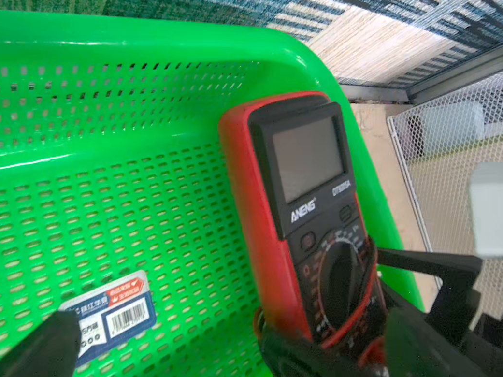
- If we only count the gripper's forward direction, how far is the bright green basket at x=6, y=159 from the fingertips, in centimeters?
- 10.5 cm.
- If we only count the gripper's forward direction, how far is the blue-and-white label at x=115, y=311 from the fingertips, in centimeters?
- 7.3 cm.
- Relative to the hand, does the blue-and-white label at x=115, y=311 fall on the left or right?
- Left.
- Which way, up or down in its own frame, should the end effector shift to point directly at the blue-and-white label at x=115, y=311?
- Down.
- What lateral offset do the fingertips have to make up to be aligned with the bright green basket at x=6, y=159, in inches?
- 5.4 in to the left.
